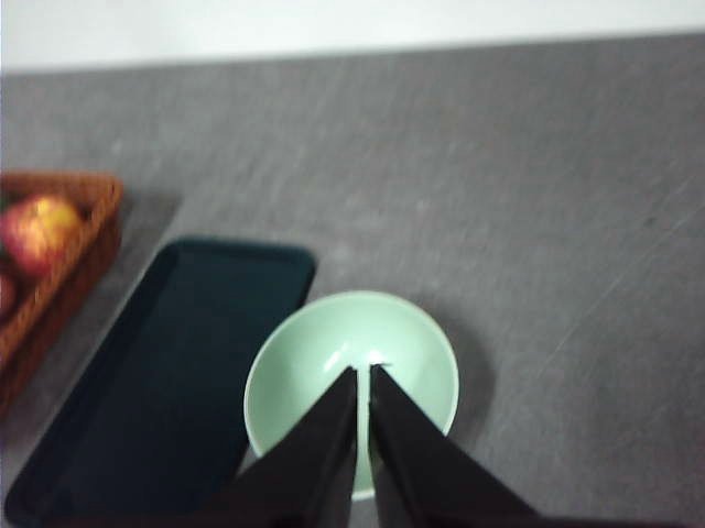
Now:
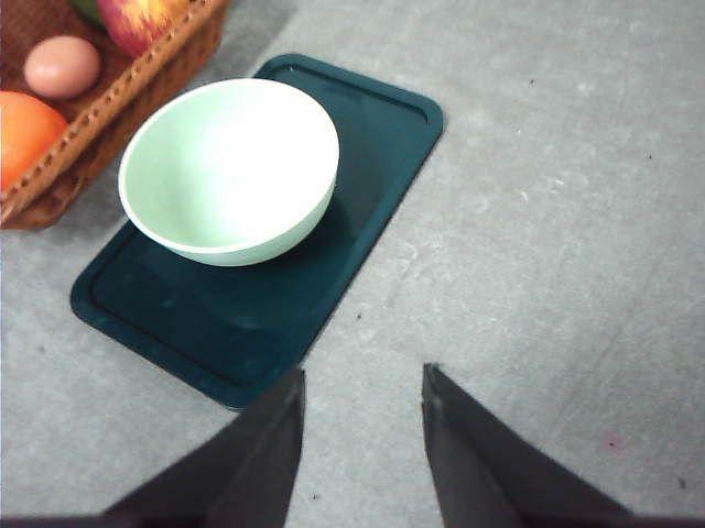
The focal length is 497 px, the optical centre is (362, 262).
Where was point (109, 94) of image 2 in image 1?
[17, 320]
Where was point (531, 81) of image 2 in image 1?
[379, 211]
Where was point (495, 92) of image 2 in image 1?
[352, 227]
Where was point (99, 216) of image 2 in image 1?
[28, 423]
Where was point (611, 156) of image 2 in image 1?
[453, 257]
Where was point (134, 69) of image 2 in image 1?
[37, 294]
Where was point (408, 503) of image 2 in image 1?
out of view
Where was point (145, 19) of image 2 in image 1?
[44, 245]
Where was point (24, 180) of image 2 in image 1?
out of view
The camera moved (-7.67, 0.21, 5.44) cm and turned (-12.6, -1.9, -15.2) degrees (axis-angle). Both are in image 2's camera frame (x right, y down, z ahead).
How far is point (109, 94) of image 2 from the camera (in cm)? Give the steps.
Same point in image 1: (17, 320)
Lens distortion: small
With the camera's turn undone = (17, 320) rotated by (12.6, 1.9, 15.2) degrees = (46, 121)
Parallax in x = 46 − 109 = -63 px
Pixels from centre = 46 − 362 = -316 px
Depth = (focal length × move right − pixels from centre × move ahead) / parallax = (497 × (-7.67) − (-316) × 5.44) / (-63) = (-3811.99 − (-1719.04)) / (-63) = -2092.95 / (-63) = 33.2 cm
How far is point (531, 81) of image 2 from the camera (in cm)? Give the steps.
Same point in image 1: (379, 211)
Lens distortion: small
With the camera's turn undone = (379, 211) rotated by (12.6, 1.9, 15.2) degrees = (425, 106)
Parallax in x = 425 − 531 = -106 px
Pixels from centre = 425 − 362 = 63 px
Depth = (focal length × move right − pixels from centre × move ahead) / parallax = (497 × (-7.67) − 63 × 5.44) / (-106) = (-3811.99 − 342.72) / (-106) = -4154.71 / (-106) = 39.2 cm
